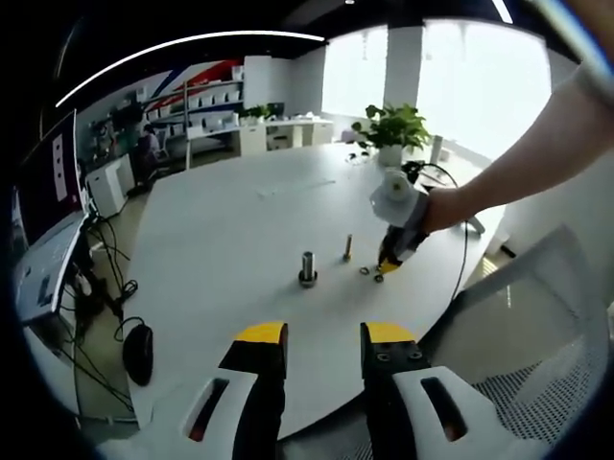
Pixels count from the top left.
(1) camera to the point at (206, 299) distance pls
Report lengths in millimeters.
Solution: The camera is 308 mm from the point at (206, 299).
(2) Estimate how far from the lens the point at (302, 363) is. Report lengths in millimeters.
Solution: Estimated at 238 mm.
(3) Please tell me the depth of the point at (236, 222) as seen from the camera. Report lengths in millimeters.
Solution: About 504 mm from the camera.
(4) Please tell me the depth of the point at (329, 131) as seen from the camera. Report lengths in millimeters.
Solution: About 3253 mm.
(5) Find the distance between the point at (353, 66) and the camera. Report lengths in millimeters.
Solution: Around 2820 mm.
